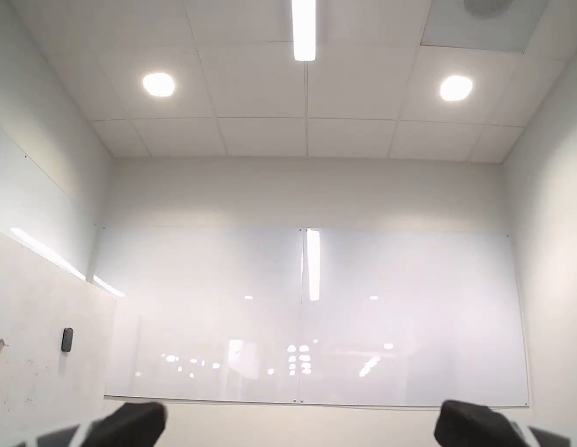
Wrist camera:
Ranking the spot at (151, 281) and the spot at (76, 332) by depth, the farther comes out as the spot at (151, 281).
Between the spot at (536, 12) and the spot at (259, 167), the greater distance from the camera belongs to the spot at (259, 167).
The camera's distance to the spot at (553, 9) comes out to 198 centimetres.
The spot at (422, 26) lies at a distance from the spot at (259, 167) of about 150 centimetres.
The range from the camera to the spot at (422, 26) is 218 centimetres.
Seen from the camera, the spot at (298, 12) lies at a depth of 197 centimetres.
